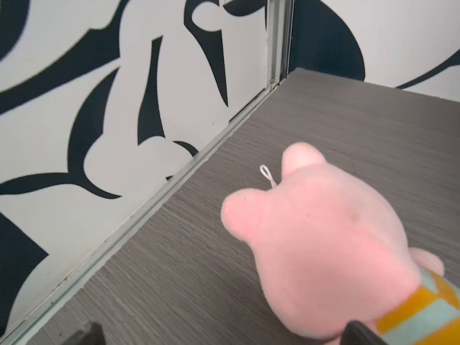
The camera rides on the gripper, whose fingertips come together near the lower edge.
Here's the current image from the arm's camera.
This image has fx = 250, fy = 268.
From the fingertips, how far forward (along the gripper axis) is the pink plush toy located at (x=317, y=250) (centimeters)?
Looks like 5.1 cm.

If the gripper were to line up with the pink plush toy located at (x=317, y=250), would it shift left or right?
From what I can see, right.

